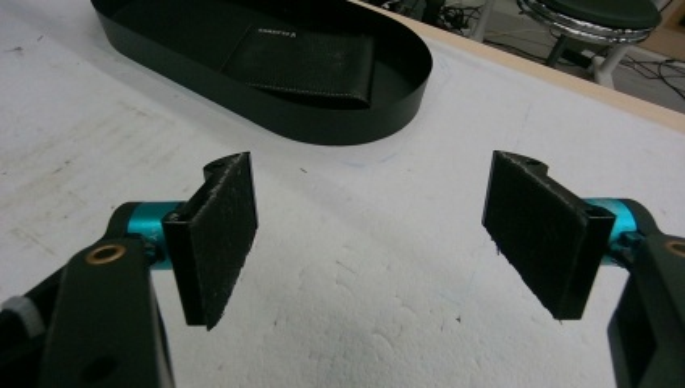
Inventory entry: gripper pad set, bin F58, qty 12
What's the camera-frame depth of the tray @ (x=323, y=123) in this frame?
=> Somewhere near 222 millimetres.
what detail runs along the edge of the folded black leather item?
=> a line of stitching
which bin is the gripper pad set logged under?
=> The gripper pad set is logged under bin F58.
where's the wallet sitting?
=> in the black tray
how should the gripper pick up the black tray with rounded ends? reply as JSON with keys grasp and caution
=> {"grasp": "pinch the thin side wall from above, one jaw on each side of it", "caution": "lift slowly and keep it level so nothing slides out"}
